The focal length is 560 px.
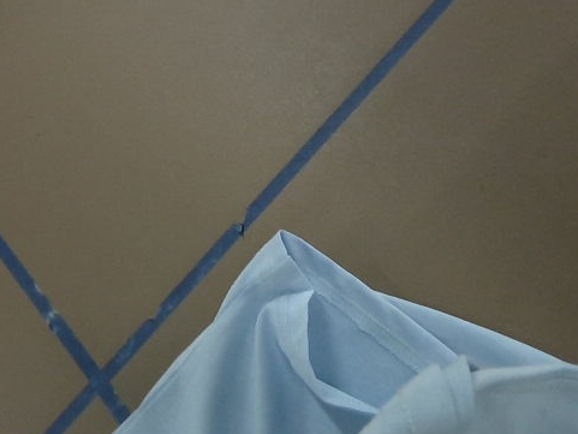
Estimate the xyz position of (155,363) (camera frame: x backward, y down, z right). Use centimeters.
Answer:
(-33.0, 8.7, -7.9)

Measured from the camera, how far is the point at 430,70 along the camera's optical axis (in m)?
0.336

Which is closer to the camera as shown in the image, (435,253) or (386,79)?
(435,253)

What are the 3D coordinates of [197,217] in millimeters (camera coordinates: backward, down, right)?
(-355, 0, -58)

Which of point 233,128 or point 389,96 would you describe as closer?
point 389,96

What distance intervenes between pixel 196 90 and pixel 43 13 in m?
0.187

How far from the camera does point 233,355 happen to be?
1.031 feet

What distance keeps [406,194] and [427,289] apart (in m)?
0.056

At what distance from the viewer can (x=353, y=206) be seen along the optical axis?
322mm

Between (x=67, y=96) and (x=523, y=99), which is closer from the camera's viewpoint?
(x=523, y=99)

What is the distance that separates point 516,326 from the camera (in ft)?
0.891

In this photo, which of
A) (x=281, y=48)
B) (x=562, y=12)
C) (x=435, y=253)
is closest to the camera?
(x=435, y=253)

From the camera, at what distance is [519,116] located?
308mm

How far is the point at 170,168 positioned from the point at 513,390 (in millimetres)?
254

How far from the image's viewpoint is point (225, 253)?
0.339 m

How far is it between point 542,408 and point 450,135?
0.160m

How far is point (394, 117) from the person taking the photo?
333mm

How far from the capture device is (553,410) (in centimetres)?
21.3

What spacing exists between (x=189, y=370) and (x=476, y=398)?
17.6cm

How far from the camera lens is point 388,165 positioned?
324 mm

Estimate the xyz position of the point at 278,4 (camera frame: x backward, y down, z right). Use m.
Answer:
(-0.393, -0.150, -0.008)

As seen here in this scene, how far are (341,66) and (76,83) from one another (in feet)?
0.698

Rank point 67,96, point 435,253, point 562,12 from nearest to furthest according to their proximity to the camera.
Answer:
1. point 435,253
2. point 562,12
3. point 67,96
